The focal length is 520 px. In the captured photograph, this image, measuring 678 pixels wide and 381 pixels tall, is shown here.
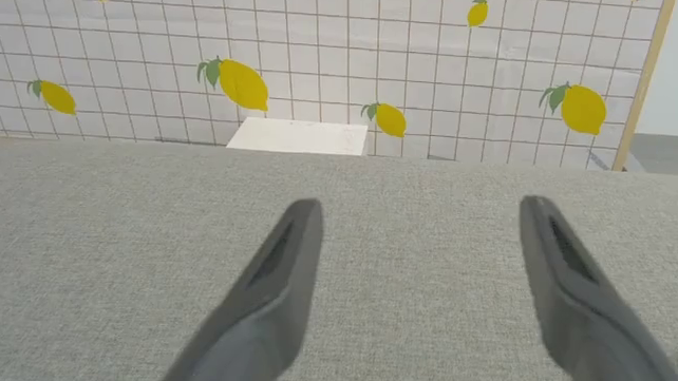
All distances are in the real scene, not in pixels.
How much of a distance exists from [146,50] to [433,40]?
0.489m

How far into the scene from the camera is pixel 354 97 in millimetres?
918

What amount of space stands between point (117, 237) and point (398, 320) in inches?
7.15

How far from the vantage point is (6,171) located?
0.422 metres

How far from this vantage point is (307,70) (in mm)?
901

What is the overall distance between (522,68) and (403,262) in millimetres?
656

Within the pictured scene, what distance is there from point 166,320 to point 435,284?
138 mm

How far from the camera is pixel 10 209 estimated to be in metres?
0.368

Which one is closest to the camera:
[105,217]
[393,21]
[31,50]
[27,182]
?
[105,217]

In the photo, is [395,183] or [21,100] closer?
[395,183]

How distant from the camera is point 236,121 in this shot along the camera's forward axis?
979mm

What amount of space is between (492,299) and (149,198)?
0.236 m

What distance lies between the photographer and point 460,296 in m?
0.273

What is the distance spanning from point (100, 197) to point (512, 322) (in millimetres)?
283

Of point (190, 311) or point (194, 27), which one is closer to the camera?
point (190, 311)

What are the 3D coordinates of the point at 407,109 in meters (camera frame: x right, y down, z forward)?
(0.120, -0.146, 0.915)

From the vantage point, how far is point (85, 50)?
3.083 ft

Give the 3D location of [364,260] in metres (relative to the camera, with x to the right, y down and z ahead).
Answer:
(0.015, 0.040, 0.301)

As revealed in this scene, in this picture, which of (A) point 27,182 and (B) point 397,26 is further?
(B) point 397,26

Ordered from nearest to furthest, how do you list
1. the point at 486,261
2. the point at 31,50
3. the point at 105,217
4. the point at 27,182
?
the point at 486,261
the point at 105,217
the point at 27,182
the point at 31,50

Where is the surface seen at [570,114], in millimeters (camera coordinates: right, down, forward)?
(407, -135, 874)

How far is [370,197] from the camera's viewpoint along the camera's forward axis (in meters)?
0.360

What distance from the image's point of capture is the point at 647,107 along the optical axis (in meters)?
1.028
